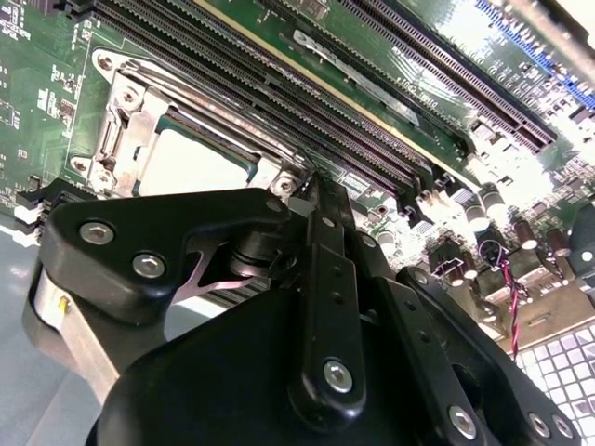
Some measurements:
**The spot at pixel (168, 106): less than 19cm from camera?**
yes

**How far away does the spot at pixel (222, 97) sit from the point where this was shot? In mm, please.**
137

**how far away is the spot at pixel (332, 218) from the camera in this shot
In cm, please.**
13.1

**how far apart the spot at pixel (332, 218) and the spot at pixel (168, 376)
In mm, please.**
84

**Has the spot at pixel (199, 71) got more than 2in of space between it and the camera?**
yes

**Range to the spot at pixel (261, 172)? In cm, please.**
15.4

